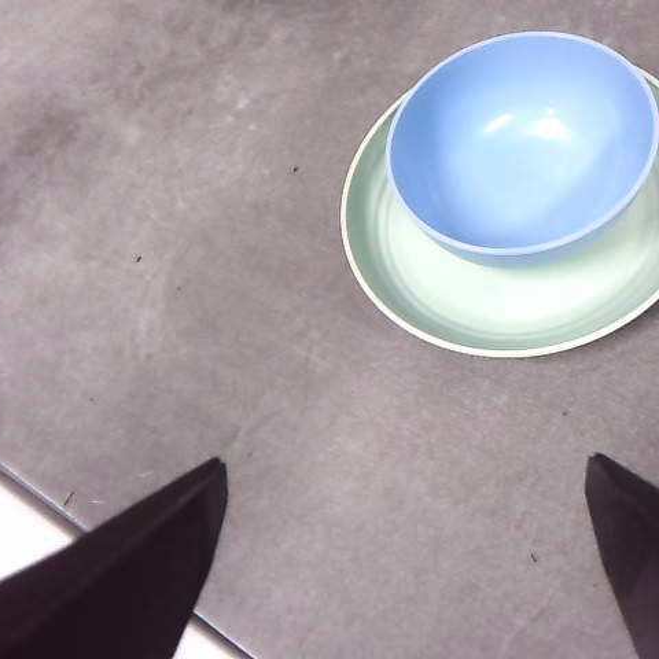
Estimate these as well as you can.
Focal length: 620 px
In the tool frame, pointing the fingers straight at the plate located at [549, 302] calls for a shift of 77 mm to the right and 36 mm down.
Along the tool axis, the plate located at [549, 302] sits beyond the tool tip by 210 mm.
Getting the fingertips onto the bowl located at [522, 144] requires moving 71 mm to the right, 39 mm up and 289 mm forward.
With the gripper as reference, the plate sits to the right.
